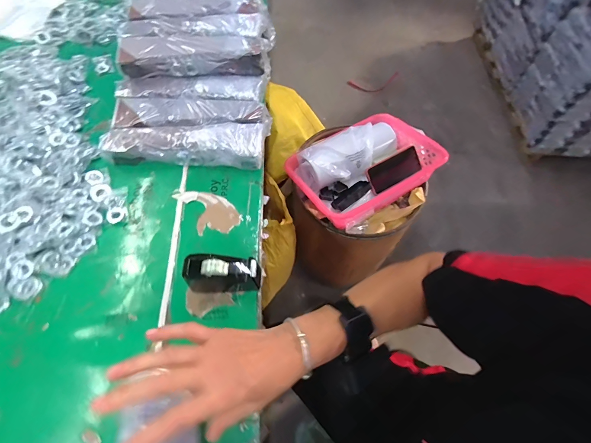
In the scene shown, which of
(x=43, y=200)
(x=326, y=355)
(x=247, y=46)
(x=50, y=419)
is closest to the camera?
(x=326, y=355)

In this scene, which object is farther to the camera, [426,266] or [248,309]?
[248,309]

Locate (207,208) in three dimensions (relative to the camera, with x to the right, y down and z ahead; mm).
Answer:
(-167, -24, 570)

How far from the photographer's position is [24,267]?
50.1 cm

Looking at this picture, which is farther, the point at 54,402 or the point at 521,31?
the point at 521,31

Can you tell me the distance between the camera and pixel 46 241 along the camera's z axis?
1.678ft

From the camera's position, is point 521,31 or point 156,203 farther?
point 521,31

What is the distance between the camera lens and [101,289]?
0.505 metres

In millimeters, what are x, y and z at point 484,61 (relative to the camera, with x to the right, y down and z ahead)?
(929, -787, 1480)

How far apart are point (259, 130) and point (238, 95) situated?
0.106 meters

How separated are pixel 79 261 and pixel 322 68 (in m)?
1.872

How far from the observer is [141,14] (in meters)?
0.672

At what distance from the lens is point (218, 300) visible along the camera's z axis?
493mm

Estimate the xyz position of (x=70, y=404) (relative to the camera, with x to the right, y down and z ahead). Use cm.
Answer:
(-32.1, 26.1, 42.9)

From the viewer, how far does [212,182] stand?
59.7 cm

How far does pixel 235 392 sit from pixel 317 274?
769 millimetres

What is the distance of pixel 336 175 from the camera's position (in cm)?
75.4

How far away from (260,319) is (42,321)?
0.344 metres

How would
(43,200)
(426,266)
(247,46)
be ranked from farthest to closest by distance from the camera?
1. (247,46)
2. (43,200)
3. (426,266)

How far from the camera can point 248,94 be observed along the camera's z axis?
2.079ft

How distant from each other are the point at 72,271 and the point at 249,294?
1.004ft

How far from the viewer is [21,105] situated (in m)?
0.632

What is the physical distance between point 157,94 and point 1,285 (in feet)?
1.457
